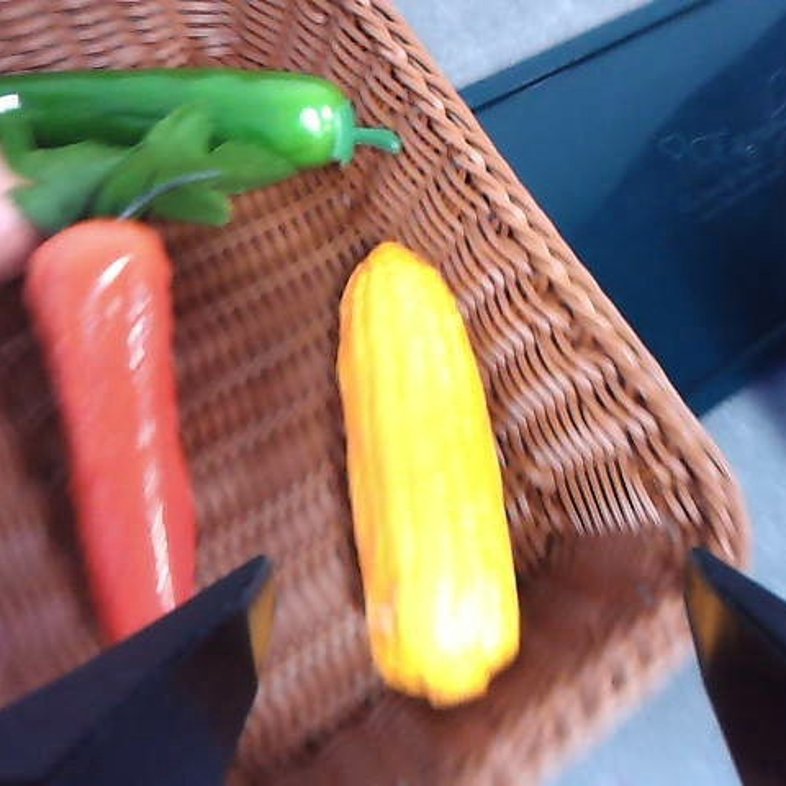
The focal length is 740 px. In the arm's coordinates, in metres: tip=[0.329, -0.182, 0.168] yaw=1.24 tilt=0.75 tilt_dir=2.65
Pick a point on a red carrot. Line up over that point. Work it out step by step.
Red carrot: pixel (112, 433)
Where the gripper would land: (442, 618)
Error right in the picture ≈ -0.093 m
Error up in the picture ≈ 0.050 m
Picture right, in the arm's axes = (cos(yaw), sin(yaw)) = (cos(1.24), sin(1.24)) = (0.325, 0.946)
Picture up, in the arm's axes = (-sin(yaw), cos(yaw)) = (-0.946, 0.325)
Move = error right × picture right + error up × picture up = -0.093 × (0.325, 0.946) + 0.050 × (-0.946, 0.325) = (-0.078, -0.072) m
Target = tip + move = (0.329, -0.182) + (-0.078, -0.072) = (0.251, -0.254) m
Distance to move = √((-0.078)² + (-0.072)²) = 0.106 m
Lined up already (within 0.02 m)? 0.106 ≥ 0.02, so no
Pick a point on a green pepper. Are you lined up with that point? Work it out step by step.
Green pepper: pixel (158, 115)
Where the gripper would land: (442, 618)
Error right in the picture ≈ -0.092 m
Error up in the picture ≈ 0.151 m
Picture right, in the arm's axes = (cos(yaw), sin(yaw)) = (cos(1.24), sin(1.24)) = (0.325, 0.946)
Picture up, in the arm's axes = (-sin(yaw), cos(yaw)) = (-0.946, 0.325)
Move = error right × picture right + error up × picture up = -0.092 × (0.325, 0.946) + 0.151 × (-0.946, 0.325) = (-0.173, -0.038) m
Target = tip + move = (0.329, -0.182) + (-0.173, -0.038) = (0.156, -0.220) m
Distance to move = √((-0.173)² + (-0.038)²) = 0.177 m
Lined up (within 0.02 m)? 0.177 ≥ 0.02, so no
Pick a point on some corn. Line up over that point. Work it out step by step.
Corn: pixel (426, 477)
Where the gripper would land: (442, 618)
Error right in the picture ≈ -0.006 m
Error up in the picture ≈ 0.038 m
Picture right, in the arm's axes = (cos(yaw), sin(yaw)) = (cos(1.24), sin(1.24)) = (0.325, 0.946)
Picture up, in the arm's axes = (-sin(yaw), cos(yaw)) = (-0.946, 0.325)
Move = error right × picture right + error up × picture up = -0.006 × (0.325, 0.946) + 0.038 × (-0.946, 0.325) = (-0.038, 0.007) m
Target = tip + move = (0.329, -0.182) + (-0.038, 0.007) = (0.291, -0.175) m
Distance to move = √((-0.038)² + 0.007²) = 0.039 m
Lined up already (within 0.02 m)? 0.039 ≥ 0.02, so no
